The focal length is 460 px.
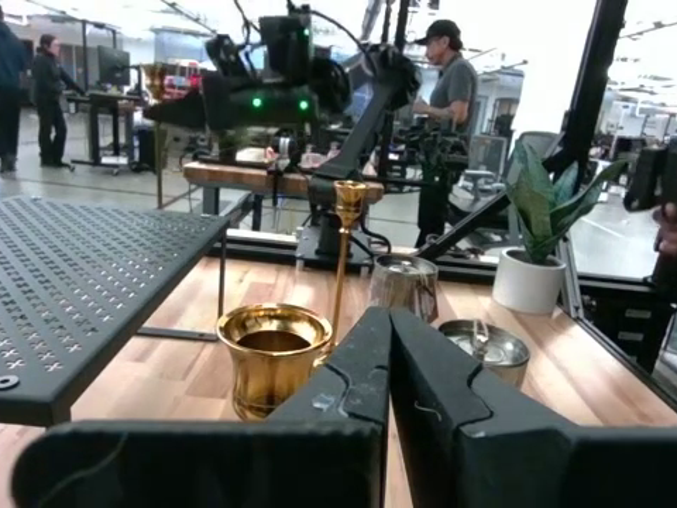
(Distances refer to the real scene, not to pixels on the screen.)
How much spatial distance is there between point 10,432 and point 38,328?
17.4 centimetres

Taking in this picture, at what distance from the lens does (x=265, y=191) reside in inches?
75.83

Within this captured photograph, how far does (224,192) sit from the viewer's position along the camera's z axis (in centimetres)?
195.1

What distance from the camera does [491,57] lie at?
3710mm

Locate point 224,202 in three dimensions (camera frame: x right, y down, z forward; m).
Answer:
(-0.504, -0.228, 2.044)

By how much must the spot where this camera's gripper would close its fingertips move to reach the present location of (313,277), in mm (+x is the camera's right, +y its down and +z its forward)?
(-51, 17, 630)

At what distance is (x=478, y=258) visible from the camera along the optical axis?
33.74 inches

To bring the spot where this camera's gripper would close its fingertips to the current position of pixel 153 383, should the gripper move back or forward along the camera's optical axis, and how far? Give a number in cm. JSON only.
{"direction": "forward", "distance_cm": 30.5}

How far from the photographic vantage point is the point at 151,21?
12.385 feet

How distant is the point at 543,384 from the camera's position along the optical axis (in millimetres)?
493

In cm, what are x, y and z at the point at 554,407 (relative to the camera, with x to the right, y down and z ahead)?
(21.8, 15.4, 45.2)

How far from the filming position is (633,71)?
3.487 m

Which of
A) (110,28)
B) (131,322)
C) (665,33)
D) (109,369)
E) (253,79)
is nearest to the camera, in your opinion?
(131,322)

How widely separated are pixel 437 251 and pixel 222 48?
0.460 metres

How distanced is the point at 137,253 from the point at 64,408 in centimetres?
18.0

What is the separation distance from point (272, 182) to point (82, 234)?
157.7cm

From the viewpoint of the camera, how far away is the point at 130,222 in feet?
1.380

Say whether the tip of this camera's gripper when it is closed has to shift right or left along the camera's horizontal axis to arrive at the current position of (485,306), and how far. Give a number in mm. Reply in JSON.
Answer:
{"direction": "right", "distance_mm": 213}

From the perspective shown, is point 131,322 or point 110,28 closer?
point 131,322

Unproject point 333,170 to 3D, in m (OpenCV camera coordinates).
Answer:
(-0.008, -0.132, 0.726)

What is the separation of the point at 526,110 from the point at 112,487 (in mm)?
4206

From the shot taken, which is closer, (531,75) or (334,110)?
(334,110)

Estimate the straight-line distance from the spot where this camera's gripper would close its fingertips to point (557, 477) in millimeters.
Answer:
73

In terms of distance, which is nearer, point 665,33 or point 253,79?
point 253,79

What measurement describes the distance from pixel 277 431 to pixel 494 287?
74.8 cm

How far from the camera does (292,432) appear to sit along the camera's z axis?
0.120 ft

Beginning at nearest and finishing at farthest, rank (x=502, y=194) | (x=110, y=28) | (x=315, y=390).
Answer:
1. (x=315, y=390)
2. (x=502, y=194)
3. (x=110, y=28)
